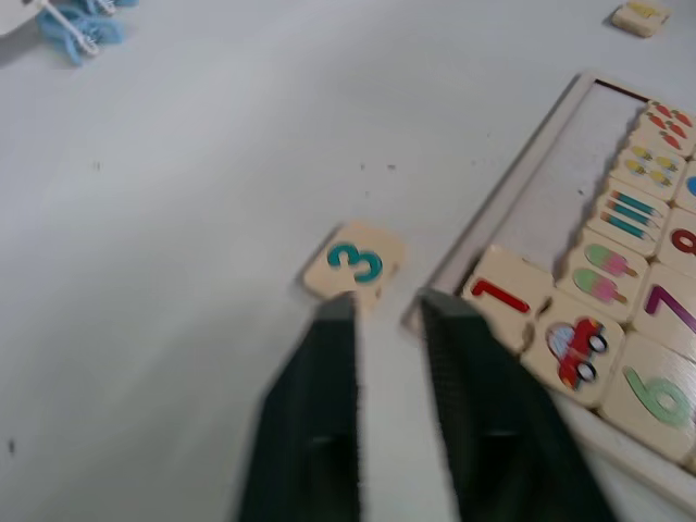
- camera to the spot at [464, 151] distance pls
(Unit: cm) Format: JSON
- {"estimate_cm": 20.4}
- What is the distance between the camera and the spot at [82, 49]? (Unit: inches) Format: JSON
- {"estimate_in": 8.9}
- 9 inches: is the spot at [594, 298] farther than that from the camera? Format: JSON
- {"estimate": false}
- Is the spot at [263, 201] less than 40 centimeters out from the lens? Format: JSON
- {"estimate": true}
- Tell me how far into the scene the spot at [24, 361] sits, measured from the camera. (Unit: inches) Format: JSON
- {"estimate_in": 5.3}
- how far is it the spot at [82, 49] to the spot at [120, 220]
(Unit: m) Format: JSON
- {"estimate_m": 0.123}
